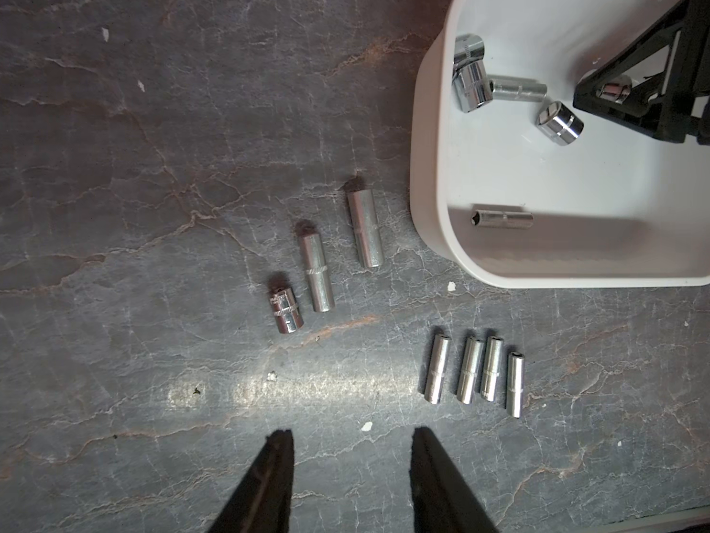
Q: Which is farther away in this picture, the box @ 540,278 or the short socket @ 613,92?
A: short socket
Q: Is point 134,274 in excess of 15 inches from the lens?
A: nope
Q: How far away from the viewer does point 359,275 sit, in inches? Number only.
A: 8.9
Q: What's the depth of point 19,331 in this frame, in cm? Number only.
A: 17.8
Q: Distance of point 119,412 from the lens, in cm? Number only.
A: 19.6
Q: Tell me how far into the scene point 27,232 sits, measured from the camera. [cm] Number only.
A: 17.4
